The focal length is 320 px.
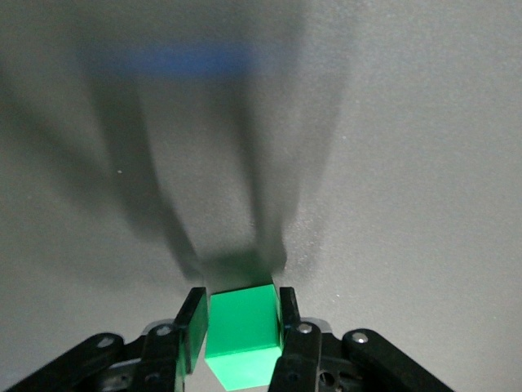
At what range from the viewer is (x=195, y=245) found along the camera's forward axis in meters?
0.144

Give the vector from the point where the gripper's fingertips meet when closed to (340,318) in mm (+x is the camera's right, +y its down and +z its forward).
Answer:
(55, 6, 18)

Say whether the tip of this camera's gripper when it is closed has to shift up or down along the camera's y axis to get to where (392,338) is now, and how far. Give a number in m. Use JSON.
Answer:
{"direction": "down", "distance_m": 0.025}

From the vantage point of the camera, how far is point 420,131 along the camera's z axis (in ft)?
0.384

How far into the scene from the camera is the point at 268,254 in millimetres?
150

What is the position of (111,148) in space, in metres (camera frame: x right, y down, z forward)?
(-0.055, -0.019, 0.115)

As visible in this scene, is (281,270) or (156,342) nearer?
(156,342)

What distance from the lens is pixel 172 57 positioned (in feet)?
0.325

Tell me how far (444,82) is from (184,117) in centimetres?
9.0

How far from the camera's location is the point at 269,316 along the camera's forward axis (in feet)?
0.475

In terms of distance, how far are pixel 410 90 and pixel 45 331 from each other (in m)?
0.214

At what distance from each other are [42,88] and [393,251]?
0.157 m

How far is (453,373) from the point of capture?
227 millimetres

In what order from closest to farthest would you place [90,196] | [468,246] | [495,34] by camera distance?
1. [495,34]
2. [90,196]
3. [468,246]

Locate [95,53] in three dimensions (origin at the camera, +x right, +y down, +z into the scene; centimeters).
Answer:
(-5.2, -4.5, 9.7)

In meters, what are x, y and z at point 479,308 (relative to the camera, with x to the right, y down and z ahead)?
(0.126, 0.064, 0.183)

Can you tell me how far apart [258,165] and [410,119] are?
0.058m

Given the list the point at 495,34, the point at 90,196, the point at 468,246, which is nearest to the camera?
the point at 495,34

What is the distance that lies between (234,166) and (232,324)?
0.074 meters

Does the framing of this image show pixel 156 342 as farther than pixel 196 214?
No

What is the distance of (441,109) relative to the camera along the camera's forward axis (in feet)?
0.369

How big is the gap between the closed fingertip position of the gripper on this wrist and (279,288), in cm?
2.4

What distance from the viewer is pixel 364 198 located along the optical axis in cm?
13.4

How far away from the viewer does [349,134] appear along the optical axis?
11.7cm

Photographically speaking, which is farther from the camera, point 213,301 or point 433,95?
point 213,301

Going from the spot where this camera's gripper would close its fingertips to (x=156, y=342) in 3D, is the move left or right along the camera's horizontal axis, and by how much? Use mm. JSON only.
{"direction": "left", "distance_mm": 28}

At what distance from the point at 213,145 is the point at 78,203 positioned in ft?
0.202
